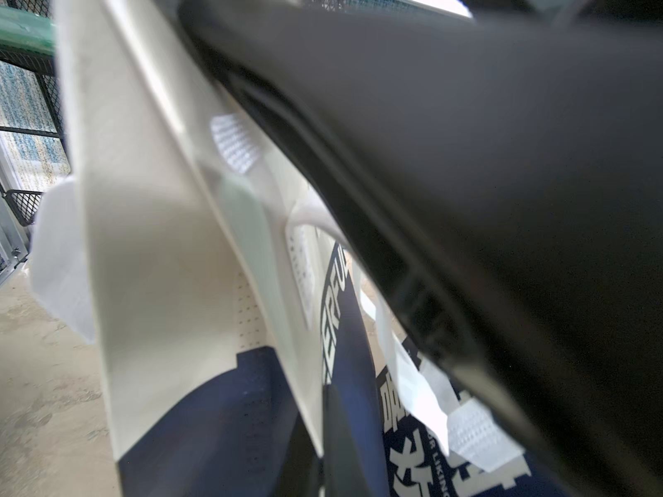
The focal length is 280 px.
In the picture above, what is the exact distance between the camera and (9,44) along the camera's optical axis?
192 millimetres

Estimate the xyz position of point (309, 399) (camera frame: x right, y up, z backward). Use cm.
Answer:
(-0.6, -3.9, -7.8)

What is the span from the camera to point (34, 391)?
0.865 feet

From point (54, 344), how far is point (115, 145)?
15.09 inches

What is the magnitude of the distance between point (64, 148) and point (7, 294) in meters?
0.191

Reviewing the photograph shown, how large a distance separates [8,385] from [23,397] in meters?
0.022

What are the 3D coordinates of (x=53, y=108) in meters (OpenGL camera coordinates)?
(-0.355, 0.168, -0.342)

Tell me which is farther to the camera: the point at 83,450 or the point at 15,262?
the point at 15,262

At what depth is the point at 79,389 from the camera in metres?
0.273

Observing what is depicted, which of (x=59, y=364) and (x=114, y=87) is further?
(x=59, y=364)

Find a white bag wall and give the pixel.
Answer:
(155, 257)

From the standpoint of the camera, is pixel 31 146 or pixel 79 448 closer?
pixel 79 448

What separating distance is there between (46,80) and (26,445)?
1.211ft

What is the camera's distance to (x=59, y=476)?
22.3 cm

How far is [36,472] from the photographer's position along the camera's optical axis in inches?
8.75

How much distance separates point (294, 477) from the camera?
0.062m

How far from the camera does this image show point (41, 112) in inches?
13.47

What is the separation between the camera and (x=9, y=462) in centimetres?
22.3
